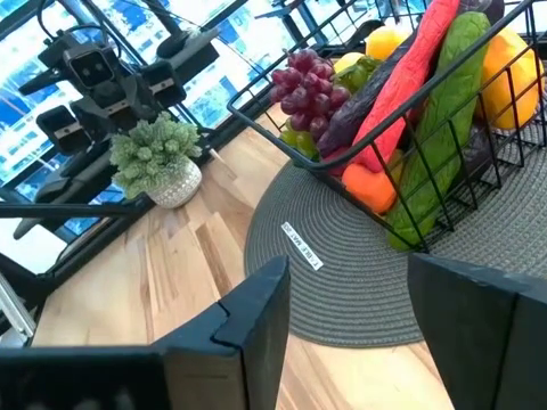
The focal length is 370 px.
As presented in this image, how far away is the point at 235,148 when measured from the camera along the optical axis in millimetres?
704

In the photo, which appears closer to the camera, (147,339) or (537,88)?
(537,88)

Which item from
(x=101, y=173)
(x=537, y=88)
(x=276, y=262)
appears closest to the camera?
(x=276, y=262)

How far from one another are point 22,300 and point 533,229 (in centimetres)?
81.6

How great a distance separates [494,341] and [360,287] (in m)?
0.238

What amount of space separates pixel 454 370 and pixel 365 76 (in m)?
0.325

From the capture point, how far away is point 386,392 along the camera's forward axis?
0.726 ft

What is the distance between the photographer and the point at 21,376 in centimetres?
3.6

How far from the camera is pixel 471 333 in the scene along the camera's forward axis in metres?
0.066

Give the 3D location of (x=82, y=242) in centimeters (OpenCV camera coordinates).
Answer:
(-38.5, 7.5, 79.8)

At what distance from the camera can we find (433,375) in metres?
0.210

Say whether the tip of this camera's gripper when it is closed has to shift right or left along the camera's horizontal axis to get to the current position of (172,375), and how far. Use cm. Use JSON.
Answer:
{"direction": "left", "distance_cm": 3.3}

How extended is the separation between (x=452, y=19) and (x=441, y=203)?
12.0 centimetres

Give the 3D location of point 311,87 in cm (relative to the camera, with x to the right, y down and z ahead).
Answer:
(3.6, -10.9, 33.9)

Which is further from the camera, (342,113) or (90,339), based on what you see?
(90,339)

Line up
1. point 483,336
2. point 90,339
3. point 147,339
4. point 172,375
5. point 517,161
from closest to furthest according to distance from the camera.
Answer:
point 172,375 → point 483,336 → point 517,161 → point 147,339 → point 90,339

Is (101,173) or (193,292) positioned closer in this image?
(193,292)

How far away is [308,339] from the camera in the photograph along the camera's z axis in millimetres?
287

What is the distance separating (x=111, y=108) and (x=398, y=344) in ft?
1.517

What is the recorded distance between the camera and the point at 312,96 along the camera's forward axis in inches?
13.29

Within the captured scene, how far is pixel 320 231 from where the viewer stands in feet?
1.221

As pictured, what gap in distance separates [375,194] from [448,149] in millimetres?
58

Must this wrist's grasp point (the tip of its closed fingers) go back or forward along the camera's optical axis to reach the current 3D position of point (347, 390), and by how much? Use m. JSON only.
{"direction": "forward", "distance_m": 0.132}

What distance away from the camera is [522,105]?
0.771 ft

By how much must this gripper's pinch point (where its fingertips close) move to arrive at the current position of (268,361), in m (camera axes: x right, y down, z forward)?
(-0.025, 0.013, -0.033)

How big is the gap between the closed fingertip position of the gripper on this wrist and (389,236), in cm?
19.1

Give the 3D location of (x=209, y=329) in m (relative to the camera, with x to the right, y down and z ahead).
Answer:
(-0.011, 0.021, 0.064)
